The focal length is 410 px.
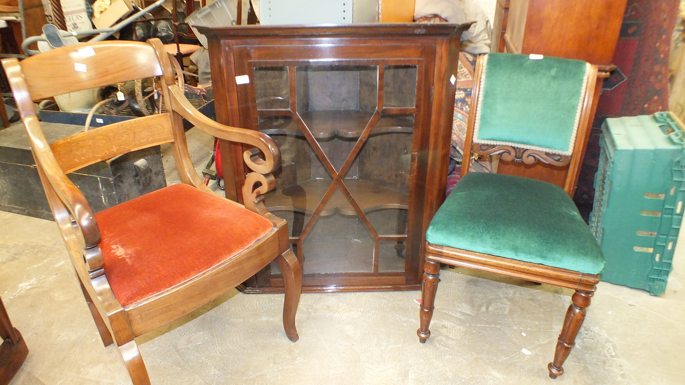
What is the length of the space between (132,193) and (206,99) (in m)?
1.03

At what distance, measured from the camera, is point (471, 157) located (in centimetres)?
172

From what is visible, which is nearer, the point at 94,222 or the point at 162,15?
the point at 94,222

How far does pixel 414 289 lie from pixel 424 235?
263 millimetres

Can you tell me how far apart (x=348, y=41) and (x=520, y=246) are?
833mm

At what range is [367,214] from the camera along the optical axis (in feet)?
5.33

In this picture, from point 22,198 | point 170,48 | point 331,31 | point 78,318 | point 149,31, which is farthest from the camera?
point 149,31

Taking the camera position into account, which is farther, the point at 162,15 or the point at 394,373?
the point at 162,15

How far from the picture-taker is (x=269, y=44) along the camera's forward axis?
53.3 inches

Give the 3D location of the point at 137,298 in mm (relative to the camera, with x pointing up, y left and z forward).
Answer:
(-244, 474, 957)

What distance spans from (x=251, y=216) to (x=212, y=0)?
12.1 ft

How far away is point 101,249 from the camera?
1.10m

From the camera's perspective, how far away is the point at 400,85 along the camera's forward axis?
4.70ft

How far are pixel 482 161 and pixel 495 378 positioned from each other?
4.23 feet

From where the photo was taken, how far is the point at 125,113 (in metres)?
2.51

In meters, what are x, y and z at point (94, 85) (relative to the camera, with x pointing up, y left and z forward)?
(0.31, 0.72, 1.20)

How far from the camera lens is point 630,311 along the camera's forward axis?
1.65 meters

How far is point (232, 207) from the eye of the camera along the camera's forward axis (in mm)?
1307

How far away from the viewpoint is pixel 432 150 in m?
1.52

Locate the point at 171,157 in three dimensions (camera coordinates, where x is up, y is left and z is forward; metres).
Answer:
(0.27, 1.32, 3.19)

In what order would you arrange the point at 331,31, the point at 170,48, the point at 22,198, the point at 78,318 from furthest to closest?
the point at 170,48, the point at 22,198, the point at 78,318, the point at 331,31

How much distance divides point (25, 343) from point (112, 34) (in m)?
2.41

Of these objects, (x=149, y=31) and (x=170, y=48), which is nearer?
(x=170, y=48)
